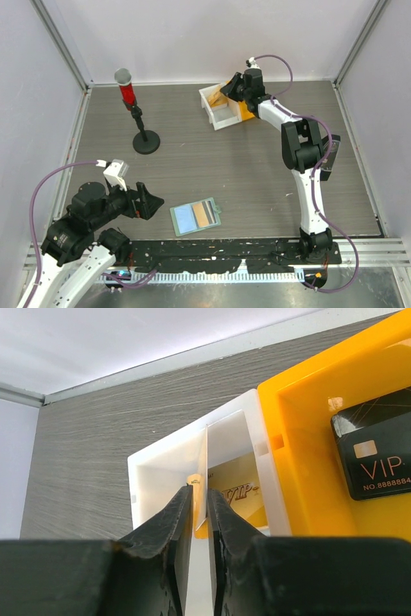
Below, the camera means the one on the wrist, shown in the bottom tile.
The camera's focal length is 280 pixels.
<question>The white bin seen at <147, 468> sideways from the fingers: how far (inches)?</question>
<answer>Just about 1.6 in to the left.</answer>
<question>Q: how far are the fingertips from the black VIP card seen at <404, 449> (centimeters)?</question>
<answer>11.3 cm, roughly.</answer>
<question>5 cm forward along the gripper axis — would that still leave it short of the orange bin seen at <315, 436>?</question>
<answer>no</answer>
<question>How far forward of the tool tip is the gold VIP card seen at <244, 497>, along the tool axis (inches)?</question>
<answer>Roughly 1.0 in.</answer>
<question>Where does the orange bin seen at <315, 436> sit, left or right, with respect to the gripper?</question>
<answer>From what I can see, right.</answer>
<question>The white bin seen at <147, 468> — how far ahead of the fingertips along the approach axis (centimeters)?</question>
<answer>Around 5.2 cm to go.</answer>
